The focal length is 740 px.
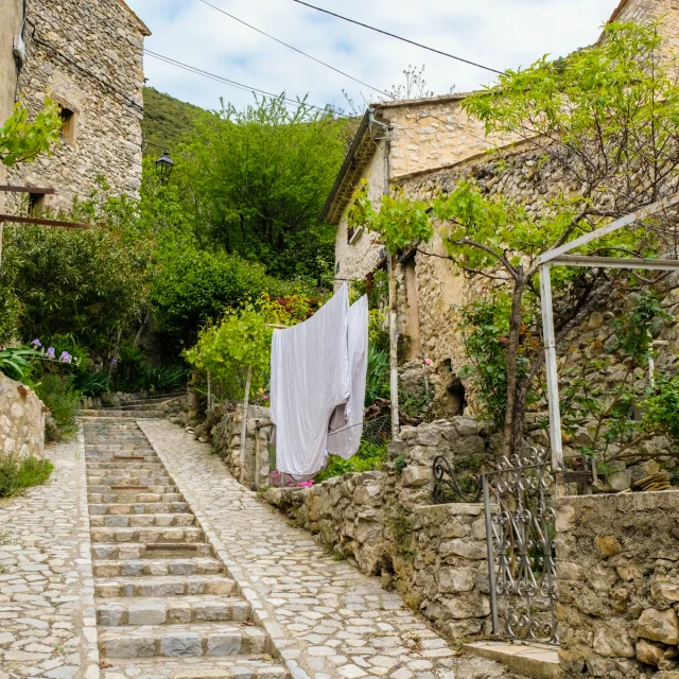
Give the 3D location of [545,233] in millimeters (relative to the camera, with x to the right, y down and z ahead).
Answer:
(1746, -893, 6223)

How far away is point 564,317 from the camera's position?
6.62 metres

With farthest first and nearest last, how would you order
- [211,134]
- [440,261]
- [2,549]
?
[211,134] > [440,261] > [2,549]

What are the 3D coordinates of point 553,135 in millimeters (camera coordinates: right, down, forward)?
(2234, -2135, 7688)

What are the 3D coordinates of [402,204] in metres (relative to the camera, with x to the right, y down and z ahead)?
(0.53, -1.13, 6.12)

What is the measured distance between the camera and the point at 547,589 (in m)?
4.32

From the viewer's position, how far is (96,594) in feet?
19.3

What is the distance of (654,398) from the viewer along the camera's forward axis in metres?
5.25

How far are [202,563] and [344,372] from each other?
2.20m

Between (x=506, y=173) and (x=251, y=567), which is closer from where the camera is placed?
(x=251, y=567)

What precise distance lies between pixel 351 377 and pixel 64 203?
12.6 metres

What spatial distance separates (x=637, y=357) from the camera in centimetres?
588

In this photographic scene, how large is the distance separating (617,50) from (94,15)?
16.7 meters

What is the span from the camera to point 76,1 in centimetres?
1823

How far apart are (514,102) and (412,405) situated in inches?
176

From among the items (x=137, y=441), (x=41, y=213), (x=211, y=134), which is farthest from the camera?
(x=211, y=134)

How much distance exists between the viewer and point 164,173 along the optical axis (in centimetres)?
1872

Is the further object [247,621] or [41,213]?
[41,213]

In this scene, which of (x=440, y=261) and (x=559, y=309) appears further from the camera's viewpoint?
(x=440, y=261)

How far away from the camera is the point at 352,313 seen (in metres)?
7.25

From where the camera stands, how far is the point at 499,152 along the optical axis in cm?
828

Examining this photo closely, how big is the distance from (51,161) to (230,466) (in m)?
9.89

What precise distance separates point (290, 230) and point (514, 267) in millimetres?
16206
